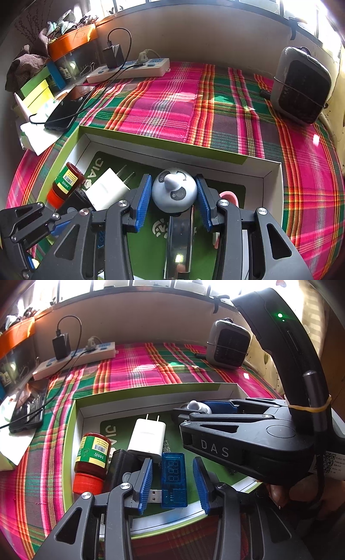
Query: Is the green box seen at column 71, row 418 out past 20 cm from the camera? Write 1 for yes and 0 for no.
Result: 0
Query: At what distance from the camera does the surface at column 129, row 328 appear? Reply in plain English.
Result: The camera is 34.2 cm from the surface at column 129, row 328.
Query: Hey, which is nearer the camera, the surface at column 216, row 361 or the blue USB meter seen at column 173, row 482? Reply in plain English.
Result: the blue USB meter seen at column 173, row 482
